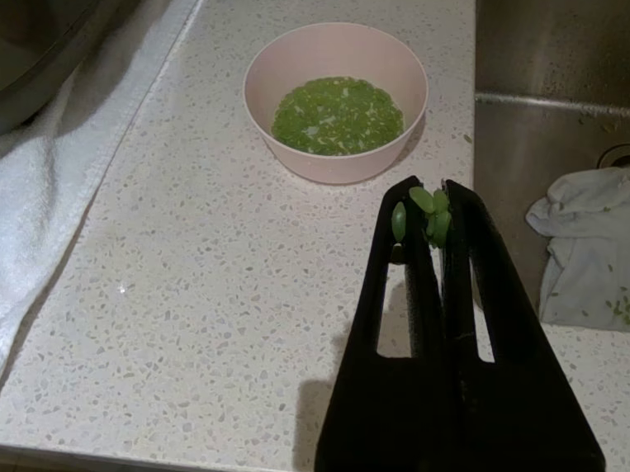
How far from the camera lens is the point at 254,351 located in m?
0.318

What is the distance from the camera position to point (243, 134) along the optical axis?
39.0 centimetres

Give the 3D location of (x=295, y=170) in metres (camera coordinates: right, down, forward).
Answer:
(-0.012, -0.044, 0.360)

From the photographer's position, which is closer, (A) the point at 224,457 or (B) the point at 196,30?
(A) the point at 224,457

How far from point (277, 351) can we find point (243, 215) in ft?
0.311

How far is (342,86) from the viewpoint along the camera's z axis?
0.397m

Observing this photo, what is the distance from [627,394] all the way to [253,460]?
21.2 cm

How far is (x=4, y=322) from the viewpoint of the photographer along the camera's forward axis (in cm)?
32.9

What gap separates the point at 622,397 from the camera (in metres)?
0.284

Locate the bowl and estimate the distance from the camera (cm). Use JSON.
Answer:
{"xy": [338, 166], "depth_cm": 33.3}

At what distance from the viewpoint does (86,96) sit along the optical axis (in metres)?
0.406

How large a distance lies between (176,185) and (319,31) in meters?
0.147

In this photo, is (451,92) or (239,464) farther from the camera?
(451,92)

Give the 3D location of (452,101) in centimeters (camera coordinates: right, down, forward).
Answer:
(10.5, -10.3, 39.4)

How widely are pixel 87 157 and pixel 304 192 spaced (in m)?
0.150

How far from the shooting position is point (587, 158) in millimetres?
614

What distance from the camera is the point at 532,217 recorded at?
59.2cm

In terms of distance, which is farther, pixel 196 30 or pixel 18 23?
pixel 196 30
